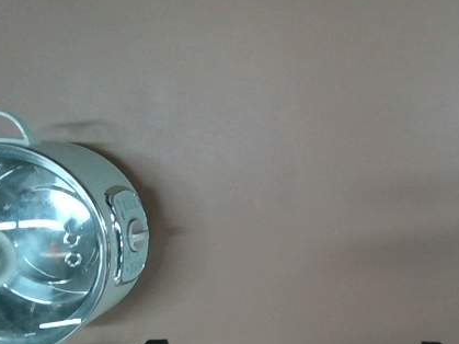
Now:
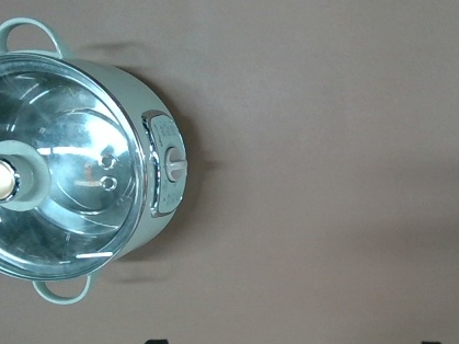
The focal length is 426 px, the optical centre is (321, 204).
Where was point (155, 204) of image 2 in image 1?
[118, 273]
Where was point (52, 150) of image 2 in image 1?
[17, 224]
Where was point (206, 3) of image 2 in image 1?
[164, 85]
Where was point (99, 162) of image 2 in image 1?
[64, 238]
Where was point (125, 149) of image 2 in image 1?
[89, 219]
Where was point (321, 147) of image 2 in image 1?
[275, 210]
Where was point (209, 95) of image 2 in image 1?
[169, 167]
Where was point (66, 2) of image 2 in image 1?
[32, 86]
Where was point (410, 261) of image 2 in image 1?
[362, 310]
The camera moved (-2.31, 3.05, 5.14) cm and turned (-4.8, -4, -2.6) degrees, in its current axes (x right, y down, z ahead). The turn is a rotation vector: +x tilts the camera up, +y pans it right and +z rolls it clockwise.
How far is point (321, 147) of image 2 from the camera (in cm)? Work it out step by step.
In image 1: (275, 210)
Lens distortion: small
Without the rotation = (275, 210) rotated by (4.8, 4, 2.6) degrees = (305, 173)
Shift in y = 173 - 147 = 26 px
Pixels from centre = 173 - 204 = -31 px
Depth = (focal length × move down - pixels from centre × move ahead) / shift = (426 × 3.05 - (-31) × 5.14) / 26 = (1299.3 - (-159.34)) / 26 = 1458.64 / 26 = 56.1 cm
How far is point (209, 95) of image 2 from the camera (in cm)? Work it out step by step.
In image 1: (169, 167)
Lens distortion: small
Without the rotation = (169, 167) rotated by (4.8, 4, 2.6) degrees = (203, 126)
Shift in y = 126 - 95 = 31 px
Pixels from centre = 126 - 204 = -78 px
Depth = (focal length × move down - pixels from centre × move ahead) / shift = (426 × 3.05 - (-78) × 5.14) / 31 = (1299.3 - (-400.92)) / 31 = 1700.22 / 31 = 54.8 cm
